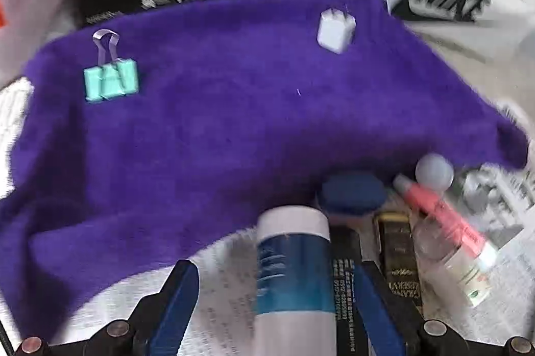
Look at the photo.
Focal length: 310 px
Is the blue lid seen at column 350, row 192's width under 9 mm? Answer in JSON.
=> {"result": false}
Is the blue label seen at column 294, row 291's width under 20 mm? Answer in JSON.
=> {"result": false}
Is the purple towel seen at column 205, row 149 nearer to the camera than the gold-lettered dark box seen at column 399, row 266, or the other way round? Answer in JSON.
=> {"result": "gold-lettered dark box"}
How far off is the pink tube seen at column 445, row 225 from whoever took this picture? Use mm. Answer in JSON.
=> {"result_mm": 173}
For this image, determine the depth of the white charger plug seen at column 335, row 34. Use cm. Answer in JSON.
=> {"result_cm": 25.9}
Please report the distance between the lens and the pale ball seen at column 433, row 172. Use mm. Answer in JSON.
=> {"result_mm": 180}
